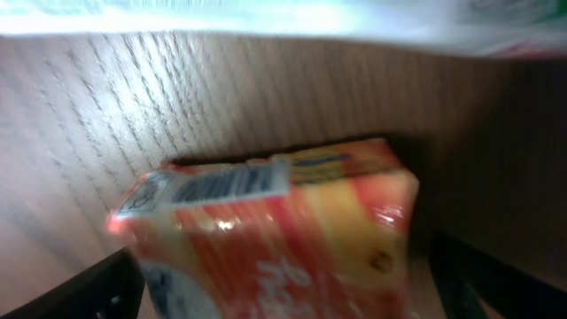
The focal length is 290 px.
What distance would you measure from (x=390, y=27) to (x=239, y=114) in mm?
47

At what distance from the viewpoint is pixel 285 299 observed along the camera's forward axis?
78mm

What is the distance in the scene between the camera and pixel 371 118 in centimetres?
8.2

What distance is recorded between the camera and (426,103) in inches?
3.12

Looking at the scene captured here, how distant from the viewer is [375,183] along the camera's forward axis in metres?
0.068

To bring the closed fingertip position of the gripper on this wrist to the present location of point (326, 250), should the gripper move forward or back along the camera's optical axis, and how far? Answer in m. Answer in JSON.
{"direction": "back", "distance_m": 0.024}

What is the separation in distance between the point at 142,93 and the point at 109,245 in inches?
2.69

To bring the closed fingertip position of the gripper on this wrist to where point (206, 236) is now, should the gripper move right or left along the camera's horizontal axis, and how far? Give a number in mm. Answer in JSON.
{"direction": "left", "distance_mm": 18}

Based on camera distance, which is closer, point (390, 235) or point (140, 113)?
point (390, 235)

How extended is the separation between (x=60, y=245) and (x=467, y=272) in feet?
0.481

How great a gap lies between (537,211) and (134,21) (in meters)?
0.133

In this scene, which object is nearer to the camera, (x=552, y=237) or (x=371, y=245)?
(x=371, y=245)

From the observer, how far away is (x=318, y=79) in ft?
0.260

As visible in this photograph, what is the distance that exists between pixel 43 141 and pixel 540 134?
0.510 ft

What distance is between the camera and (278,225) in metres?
0.069

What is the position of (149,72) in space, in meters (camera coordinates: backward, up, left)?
(-0.082, 0.025, 0.038)

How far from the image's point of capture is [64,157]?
100mm

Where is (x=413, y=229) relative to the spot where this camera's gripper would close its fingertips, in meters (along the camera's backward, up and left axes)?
(-0.002, 0.011, -0.045)

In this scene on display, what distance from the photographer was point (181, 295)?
7.9 centimetres

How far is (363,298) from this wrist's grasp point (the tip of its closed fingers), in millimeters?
29

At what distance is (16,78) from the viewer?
0.088 meters

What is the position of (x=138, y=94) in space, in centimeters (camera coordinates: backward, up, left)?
(-8.6, 1.9, 4.3)

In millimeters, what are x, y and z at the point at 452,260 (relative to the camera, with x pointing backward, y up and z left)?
(-77, -28, -46)

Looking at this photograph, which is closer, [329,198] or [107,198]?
[329,198]
